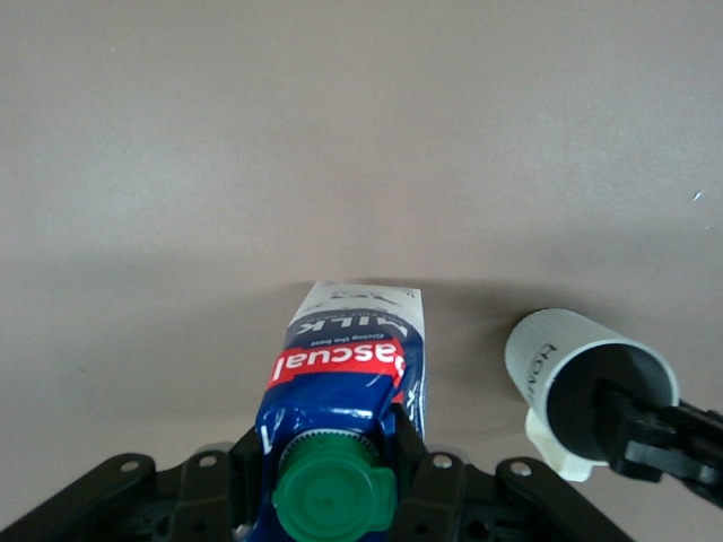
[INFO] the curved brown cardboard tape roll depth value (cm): not visible
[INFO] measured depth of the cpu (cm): can't see any cpu
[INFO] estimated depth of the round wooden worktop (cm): no round wooden worktop in view
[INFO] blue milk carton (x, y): x=343, y=395
